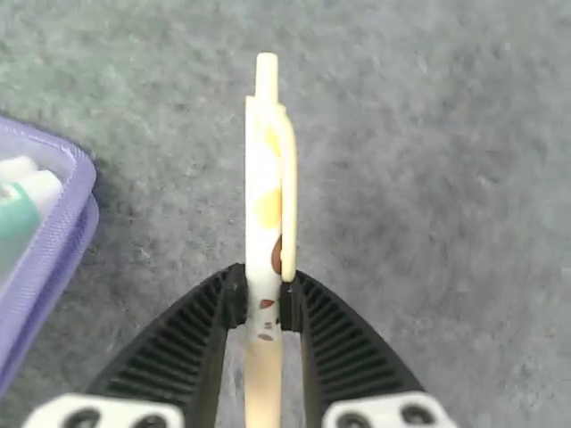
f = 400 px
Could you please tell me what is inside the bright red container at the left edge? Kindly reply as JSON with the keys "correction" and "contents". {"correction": "The container at the left edge is purple, not bright red.", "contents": "white and mint-green items"}
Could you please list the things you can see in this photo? A pen, gripper jaws, part of a bin with items inside, a grey surface
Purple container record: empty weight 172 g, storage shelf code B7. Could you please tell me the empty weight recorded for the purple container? The recorded empty weight of the purple container is 172 g.
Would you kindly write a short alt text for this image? A black-fingered gripper holds a pale pen upright over a mottled grey surface.
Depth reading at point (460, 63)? 195 mm.
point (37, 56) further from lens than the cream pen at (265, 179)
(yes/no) Yes.
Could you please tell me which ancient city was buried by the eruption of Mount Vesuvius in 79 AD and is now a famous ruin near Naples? Pompeii
